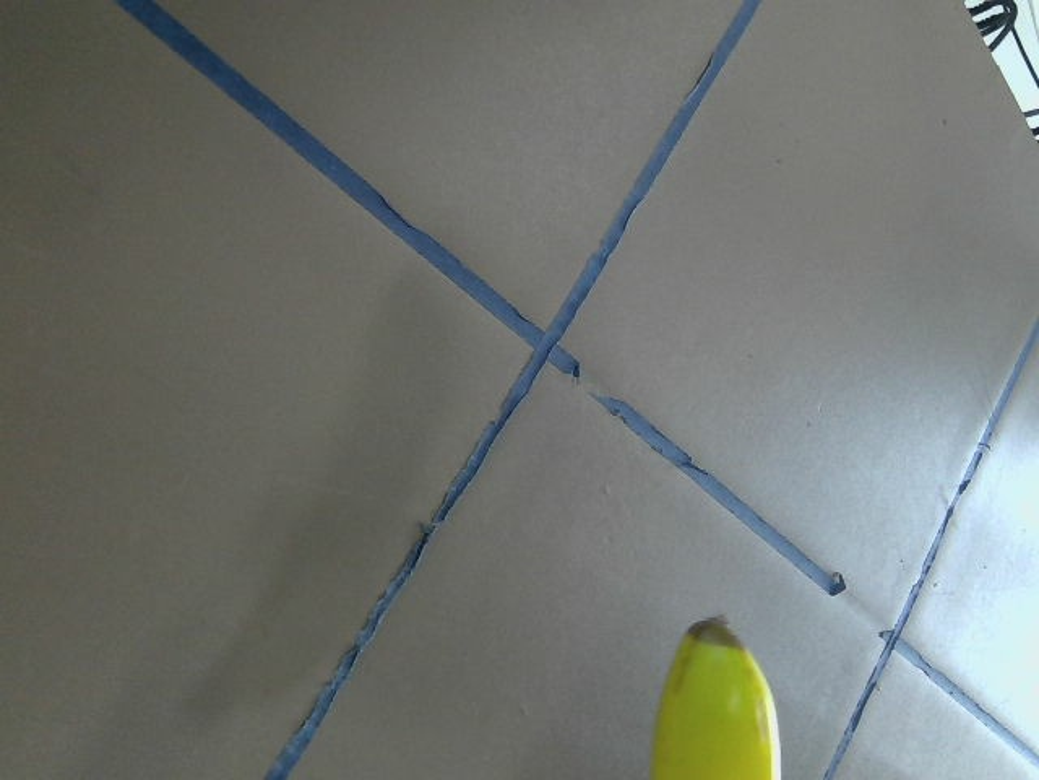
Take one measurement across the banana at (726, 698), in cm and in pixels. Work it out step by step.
True span ≈ 4.4 cm
Edges: (661, 698), (771, 698)
Span in the image = 771 − 661 = 110 px
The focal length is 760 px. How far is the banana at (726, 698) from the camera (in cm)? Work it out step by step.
Distance from the camera = focal length × true span ÷ span in the image = 760 × 4.4 ÷ 110 = 30.4 cm
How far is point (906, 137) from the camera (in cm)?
51.7
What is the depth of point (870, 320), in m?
0.519
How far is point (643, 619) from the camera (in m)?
0.441
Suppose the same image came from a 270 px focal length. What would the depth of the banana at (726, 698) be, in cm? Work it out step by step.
Distance from the camera = focal length × true span ÷ span in the image = 270 × 4.4 ÷ 110 = 10.8 cm
